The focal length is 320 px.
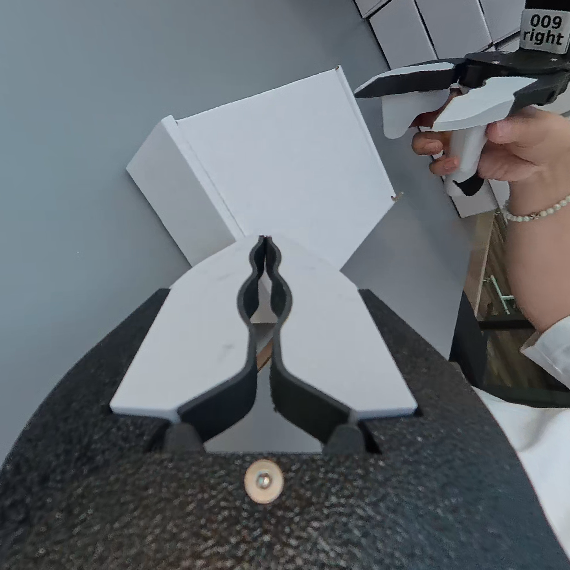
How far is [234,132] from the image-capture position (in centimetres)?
14.6

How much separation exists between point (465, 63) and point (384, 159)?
11.7 centimetres

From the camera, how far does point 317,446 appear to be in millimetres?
231

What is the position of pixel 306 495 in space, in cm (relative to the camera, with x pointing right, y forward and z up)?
(0.3, 5.0, -3.1)

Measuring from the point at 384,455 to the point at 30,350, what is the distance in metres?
0.137

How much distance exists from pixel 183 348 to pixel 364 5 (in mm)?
492

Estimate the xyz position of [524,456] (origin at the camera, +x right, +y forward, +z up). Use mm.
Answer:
(252, 369, -180)

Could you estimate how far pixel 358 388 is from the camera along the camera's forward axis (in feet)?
0.229

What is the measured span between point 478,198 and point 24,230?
563mm

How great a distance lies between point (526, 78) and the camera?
0.766 ft

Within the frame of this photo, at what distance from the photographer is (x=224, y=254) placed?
109 millimetres

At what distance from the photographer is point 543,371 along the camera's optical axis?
10.134ft

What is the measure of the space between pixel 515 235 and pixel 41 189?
18.31 inches

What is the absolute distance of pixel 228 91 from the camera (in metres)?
0.217

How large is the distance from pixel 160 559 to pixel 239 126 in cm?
15.5

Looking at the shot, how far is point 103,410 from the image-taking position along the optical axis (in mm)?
62

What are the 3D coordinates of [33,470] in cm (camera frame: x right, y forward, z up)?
(-4.3, 5.3, -3.1)

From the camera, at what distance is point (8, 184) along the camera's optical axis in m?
0.124
